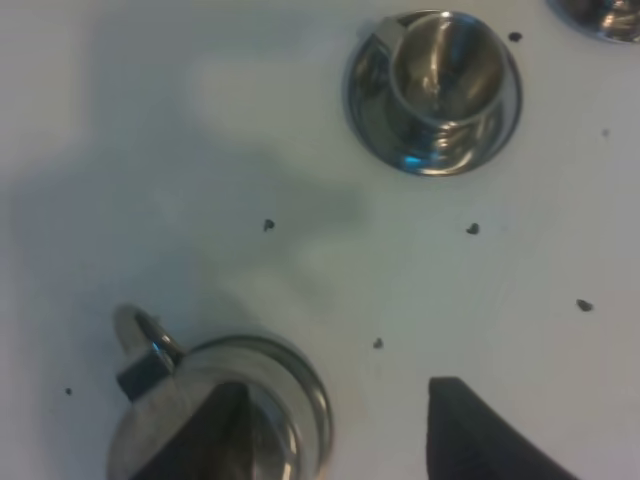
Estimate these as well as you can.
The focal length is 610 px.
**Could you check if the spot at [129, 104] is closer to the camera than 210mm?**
no

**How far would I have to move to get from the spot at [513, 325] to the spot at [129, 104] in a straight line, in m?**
about 0.256m

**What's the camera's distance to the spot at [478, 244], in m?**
about 0.346m

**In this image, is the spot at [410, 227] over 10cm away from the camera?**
yes

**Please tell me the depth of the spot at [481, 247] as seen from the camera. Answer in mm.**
about 346mm

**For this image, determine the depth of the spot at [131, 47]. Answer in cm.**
about 36.7cm

